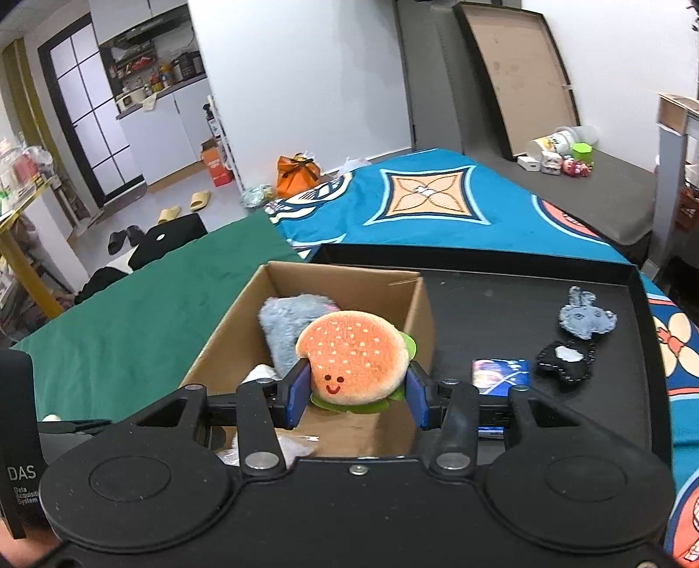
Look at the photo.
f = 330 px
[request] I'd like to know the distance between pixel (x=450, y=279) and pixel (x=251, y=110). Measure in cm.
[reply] 129.1
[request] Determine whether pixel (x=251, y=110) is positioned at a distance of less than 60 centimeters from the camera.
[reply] no
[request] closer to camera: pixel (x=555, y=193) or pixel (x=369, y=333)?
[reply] pixel (x=369, y=333)
